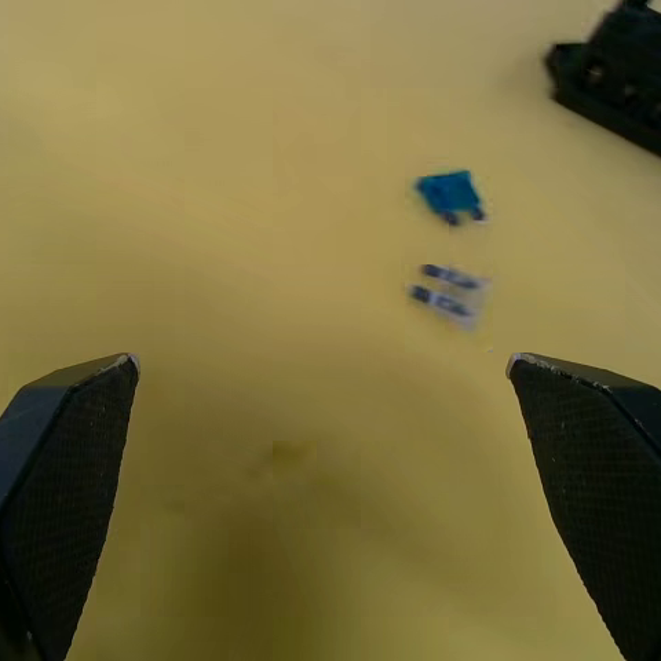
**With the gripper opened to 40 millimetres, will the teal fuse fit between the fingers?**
yes

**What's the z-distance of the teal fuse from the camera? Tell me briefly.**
The teal fuse sits about 171 millimetres away.

